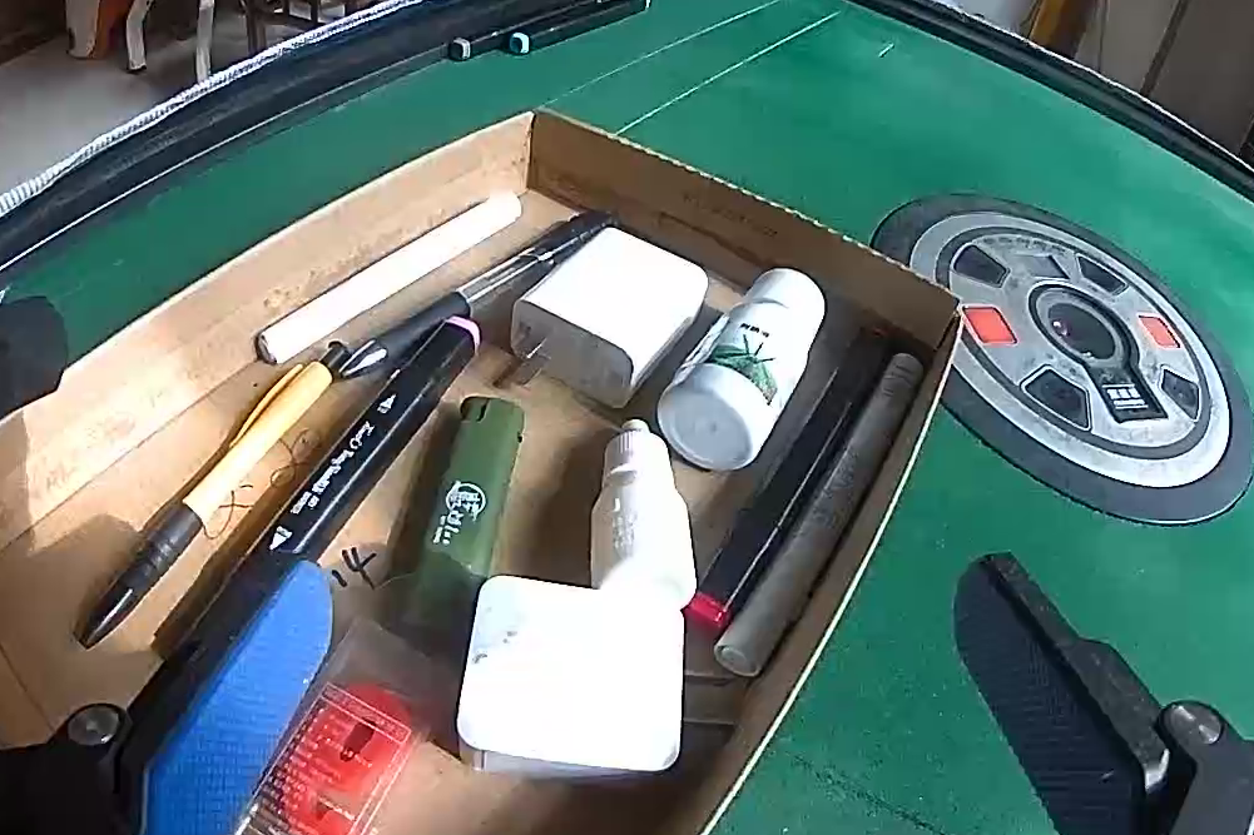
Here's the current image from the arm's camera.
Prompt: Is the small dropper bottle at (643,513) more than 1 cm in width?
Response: Yes

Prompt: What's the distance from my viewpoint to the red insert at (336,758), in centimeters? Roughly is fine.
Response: 15 cm

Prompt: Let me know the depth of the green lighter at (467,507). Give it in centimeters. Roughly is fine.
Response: 20 cm

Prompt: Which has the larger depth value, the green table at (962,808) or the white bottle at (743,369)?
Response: The white bottle

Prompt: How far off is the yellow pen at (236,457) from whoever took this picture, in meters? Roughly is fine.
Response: 0.21 m

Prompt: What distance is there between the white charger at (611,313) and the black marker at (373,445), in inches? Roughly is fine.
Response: 3 in

